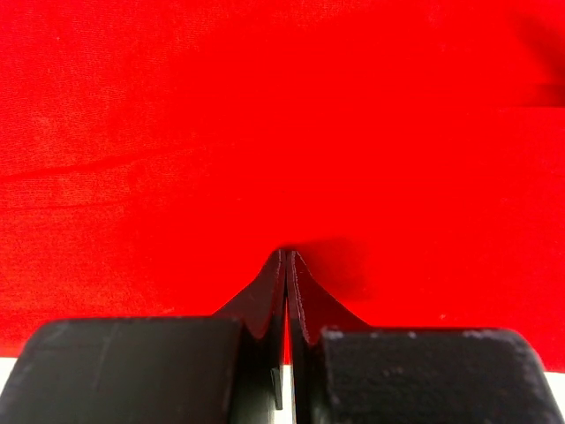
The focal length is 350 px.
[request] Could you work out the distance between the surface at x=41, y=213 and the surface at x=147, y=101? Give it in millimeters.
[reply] 77 millimeters
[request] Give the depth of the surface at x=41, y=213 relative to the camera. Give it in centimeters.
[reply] 15.5 centimeters
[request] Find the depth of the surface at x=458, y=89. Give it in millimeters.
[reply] 116 millimeters
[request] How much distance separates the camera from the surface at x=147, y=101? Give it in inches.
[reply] 5.1 inches
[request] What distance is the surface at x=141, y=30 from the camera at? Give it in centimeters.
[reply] 12.1 centimeters
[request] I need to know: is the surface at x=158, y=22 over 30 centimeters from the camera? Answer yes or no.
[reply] no
